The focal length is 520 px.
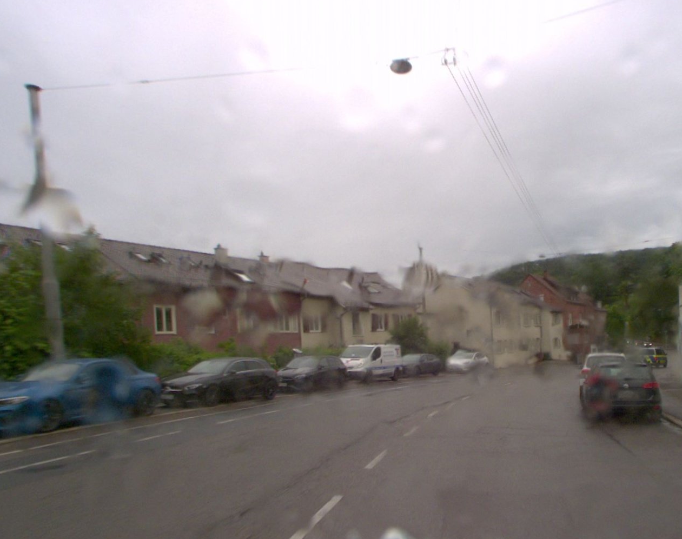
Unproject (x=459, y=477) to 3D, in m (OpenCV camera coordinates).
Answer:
(1.52, 2.61, 6.26)

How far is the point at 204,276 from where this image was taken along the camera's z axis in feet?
104

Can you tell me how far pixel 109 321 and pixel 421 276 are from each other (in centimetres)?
2584

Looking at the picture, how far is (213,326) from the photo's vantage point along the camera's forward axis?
1198 inches

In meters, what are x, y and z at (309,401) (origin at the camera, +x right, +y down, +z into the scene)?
(-1.02, 4.40, 17.53)

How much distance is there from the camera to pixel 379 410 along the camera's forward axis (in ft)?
47.4

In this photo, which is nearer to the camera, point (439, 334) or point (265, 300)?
point (265, 300)

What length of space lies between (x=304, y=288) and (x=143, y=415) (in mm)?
24781

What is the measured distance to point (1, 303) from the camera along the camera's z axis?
50.4 ft

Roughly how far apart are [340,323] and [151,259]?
1289cm

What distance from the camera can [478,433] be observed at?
9859mm

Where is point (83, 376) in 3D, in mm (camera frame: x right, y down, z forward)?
(-5367, 2292, 11791)

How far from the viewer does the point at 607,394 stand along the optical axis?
36.7 ft

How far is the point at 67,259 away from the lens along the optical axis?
19.4 metres

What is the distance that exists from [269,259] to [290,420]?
91.8 ft

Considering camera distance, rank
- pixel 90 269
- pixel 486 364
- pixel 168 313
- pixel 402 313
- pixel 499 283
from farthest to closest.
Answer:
1. pixel 499 283
2. pixel 402 313
3. pixel 486 364
4. pixel 168 313
5. pixel 90 269

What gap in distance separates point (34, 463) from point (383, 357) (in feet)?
65.3

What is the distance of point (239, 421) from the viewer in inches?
498

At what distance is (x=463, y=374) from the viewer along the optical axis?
35633mm

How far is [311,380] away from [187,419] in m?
7.45

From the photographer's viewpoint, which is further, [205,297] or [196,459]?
[205,297]

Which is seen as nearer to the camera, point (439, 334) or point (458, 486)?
point (458, 486)

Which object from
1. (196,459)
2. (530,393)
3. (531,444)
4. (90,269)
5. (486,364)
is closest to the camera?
(196,459)
